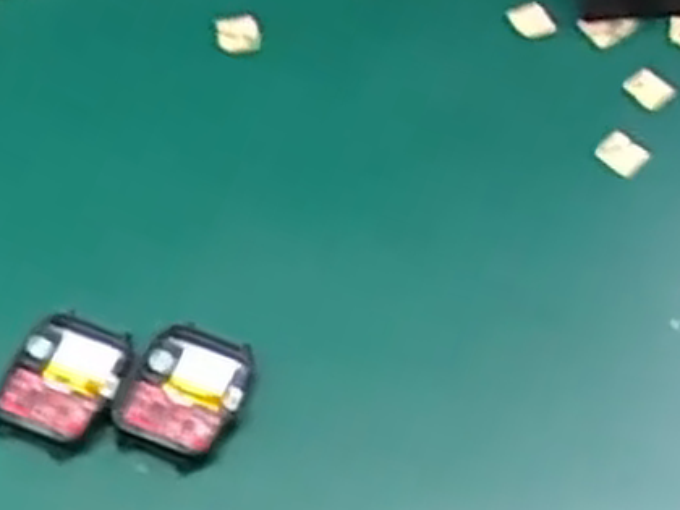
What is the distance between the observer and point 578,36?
0.506 metres

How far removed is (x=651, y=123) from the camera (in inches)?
18.88

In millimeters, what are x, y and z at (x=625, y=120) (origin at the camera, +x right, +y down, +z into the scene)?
(114, -54, 482)

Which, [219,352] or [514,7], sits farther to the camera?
[514,7]

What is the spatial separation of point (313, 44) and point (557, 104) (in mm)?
105

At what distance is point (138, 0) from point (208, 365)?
17.8 cm

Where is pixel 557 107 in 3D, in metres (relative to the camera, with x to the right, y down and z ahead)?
(0.089, -0.060, 0.492)

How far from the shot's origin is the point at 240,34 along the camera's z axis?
1.683ft

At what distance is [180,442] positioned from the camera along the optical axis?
415 mm

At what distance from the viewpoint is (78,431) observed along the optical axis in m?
0.417

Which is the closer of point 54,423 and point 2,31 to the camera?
point 54,423

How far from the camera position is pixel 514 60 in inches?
19.97

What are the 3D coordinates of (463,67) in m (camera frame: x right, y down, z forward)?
(0.052, -0.079, 0.508)

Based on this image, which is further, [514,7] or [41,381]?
[514,7]

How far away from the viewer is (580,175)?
47.9 centimetres

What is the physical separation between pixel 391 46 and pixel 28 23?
0.151 metres

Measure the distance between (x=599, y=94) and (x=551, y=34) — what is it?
3.7cm

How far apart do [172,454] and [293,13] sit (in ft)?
0.662

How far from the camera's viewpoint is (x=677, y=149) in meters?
0.467

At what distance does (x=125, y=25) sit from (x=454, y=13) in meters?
0.138

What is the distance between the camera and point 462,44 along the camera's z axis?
514 millimetres
